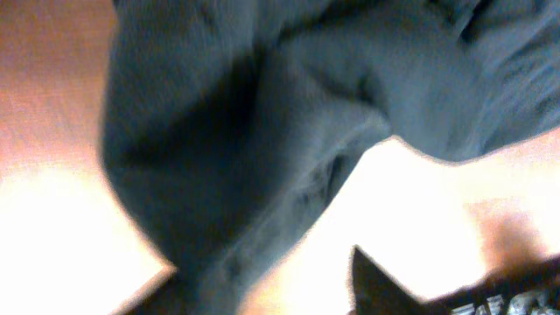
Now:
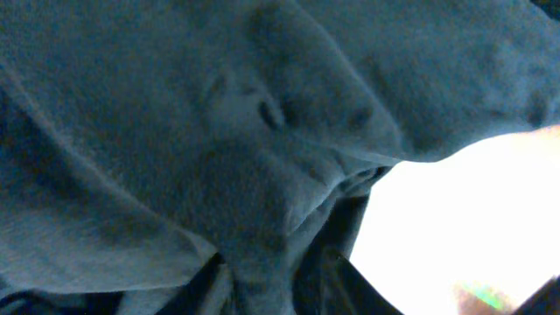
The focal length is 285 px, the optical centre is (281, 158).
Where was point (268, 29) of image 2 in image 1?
out of view
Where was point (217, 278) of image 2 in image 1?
on the gripper
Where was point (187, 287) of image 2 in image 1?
on the gripper
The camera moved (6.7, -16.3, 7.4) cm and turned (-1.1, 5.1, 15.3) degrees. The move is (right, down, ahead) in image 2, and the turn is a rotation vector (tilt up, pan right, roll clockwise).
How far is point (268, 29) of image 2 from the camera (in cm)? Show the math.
In image 1: out of view, so can't triangulate
Depth ≈ 13.8 cm
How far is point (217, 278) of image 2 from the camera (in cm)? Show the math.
In image 1: it moves with the camera, so can't triangulate
Depth ≈ 7.0 cm
